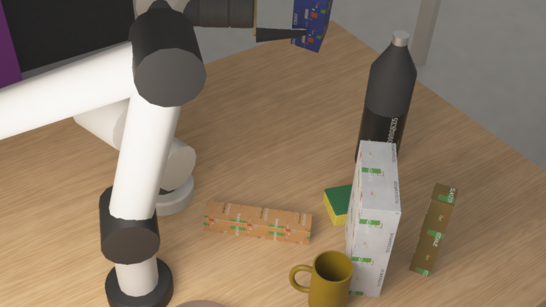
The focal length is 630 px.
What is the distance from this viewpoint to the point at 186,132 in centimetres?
137.9

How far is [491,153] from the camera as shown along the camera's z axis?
1370 millimetres

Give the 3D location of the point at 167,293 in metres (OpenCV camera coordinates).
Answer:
(-0.173, 0.230, 1.031)

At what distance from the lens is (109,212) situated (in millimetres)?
913

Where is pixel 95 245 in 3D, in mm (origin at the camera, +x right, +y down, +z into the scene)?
(-322, 168, 1137)

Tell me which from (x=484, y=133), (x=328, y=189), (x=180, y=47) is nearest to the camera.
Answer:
(x=180, y=47)

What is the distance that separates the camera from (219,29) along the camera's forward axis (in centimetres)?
284.8

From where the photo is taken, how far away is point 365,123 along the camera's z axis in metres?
1.243

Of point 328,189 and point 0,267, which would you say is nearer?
point 0,267

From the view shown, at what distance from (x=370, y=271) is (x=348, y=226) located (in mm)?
118

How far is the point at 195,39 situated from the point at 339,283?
451 millimetres

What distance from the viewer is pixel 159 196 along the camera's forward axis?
1186mm

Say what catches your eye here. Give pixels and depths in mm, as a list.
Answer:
- box (372, 216): 944 mm
- bottle (388, 94): 1165 mm

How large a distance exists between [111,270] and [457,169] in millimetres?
736

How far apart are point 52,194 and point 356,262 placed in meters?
0.612

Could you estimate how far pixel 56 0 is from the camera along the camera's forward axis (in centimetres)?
244.5

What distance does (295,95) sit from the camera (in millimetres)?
1495

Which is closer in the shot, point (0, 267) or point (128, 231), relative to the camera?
point (128, 231)
